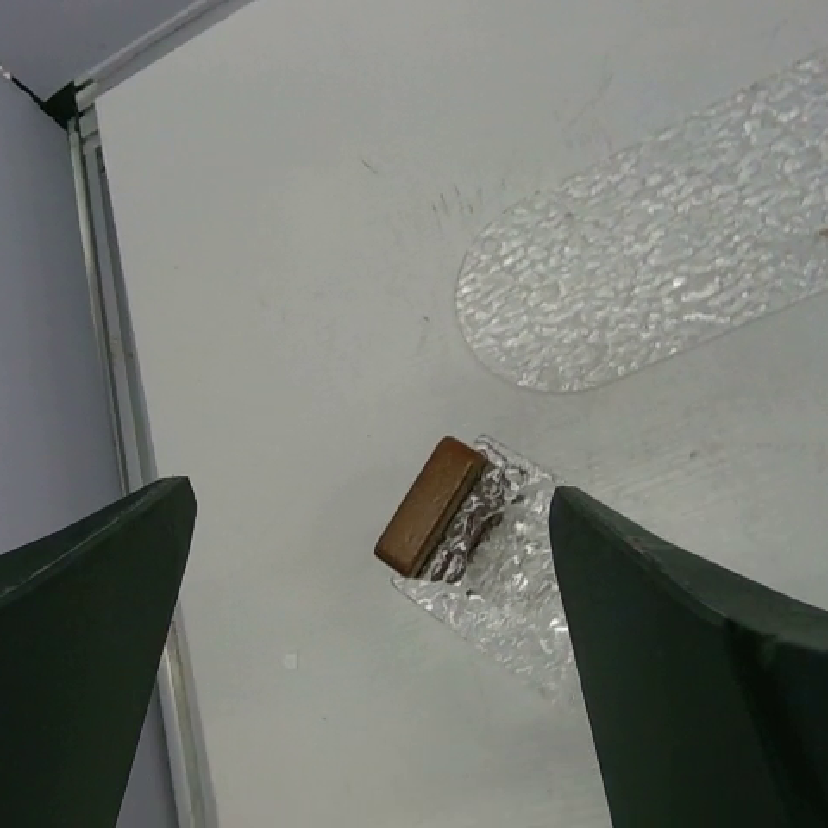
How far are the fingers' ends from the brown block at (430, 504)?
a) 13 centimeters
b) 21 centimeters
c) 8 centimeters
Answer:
a
